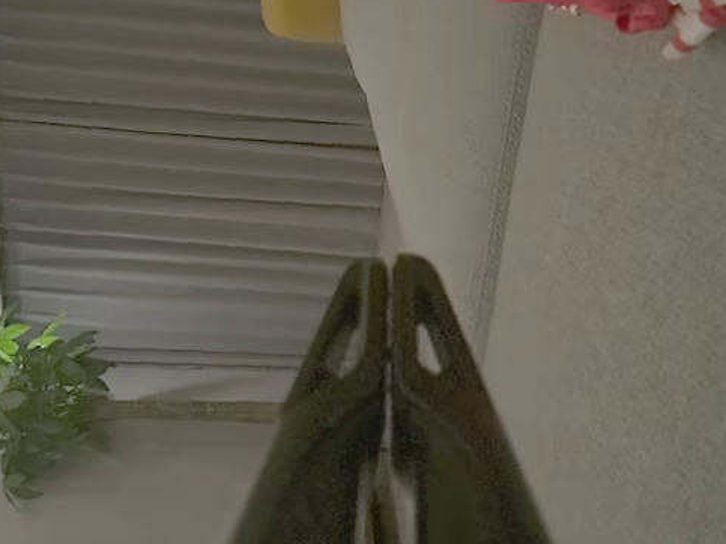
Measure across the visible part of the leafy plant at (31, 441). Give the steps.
Actual size ≈ 72.9 cm
Opposite edges: (29, 501), (35, 336)
Apparent size = √((35 - 29)² + (501 - 336)²) = 165 px
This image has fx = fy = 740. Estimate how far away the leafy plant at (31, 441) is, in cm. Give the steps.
Depth = focal length · actual size / apparent size = 740 · 72.9 / 165 = 326.9 cm
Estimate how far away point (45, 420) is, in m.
3.27
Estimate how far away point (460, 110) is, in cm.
62.5
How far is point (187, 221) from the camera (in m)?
3.94
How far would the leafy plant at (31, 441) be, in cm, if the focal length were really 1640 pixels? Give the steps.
Depth = focal length · actual size / apparent size = 1640 · 72.9 / 165 = 724.6 cm
